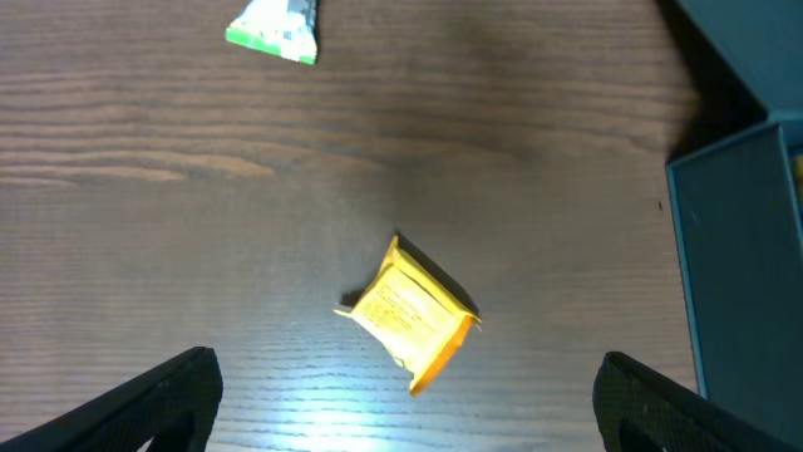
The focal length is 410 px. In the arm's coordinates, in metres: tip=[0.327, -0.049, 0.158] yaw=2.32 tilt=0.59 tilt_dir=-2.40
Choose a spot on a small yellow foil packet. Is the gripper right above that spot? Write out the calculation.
Small yellow foil packet: pixel (408, 312)
Spot straight below the gripper: (400, 316)
Error right in the image ~ 0.004 m
Error up in the image ~ 0.003 m
Image right, in the arm's axes = (cos(yaw), sin(yaw)) = (cos(2.32), sin(2.32)) = (-0.681, 0.732)
Image up, in the arm's axes = (-sin(yaw), cos(yaw)) = (-0.732, -0.681)
Move = error right * image right + error up * image up = 0.004 * (-0.681, 0.732) + 0.003 * (-0.732, -0.681) = (-0.005, 0.001) m
Goal = tip + move = (0.327, -0.049) + (-0.005, 0.001) = (0.322, -0.048) m
Length of the move = sqrt((-0.005)**2 + 0.001**2) = 0.005 m
Lined up (within 0.02 m)? 0.005 < 0.02, so yes
